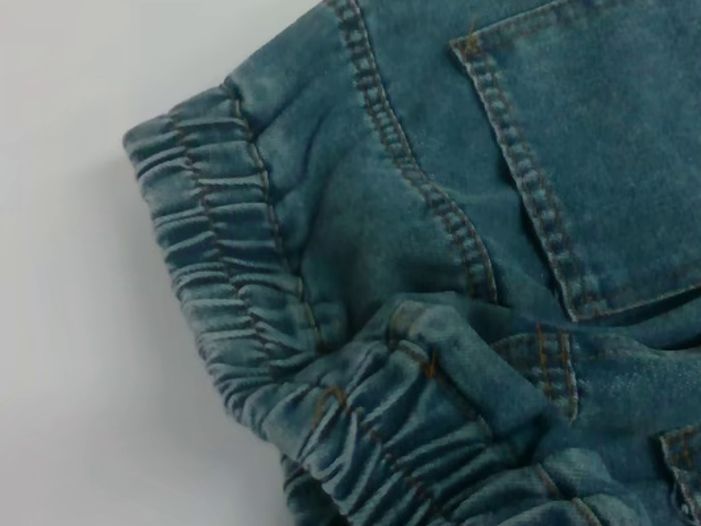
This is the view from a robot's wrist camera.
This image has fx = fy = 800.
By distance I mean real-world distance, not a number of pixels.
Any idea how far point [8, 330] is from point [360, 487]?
0.140 m
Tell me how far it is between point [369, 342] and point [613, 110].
0.128 m
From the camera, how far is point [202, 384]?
0.279 m
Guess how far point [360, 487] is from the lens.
0.244 m
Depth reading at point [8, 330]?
0.288 m
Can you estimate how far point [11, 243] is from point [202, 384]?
0.091 m
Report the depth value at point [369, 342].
0.263 m
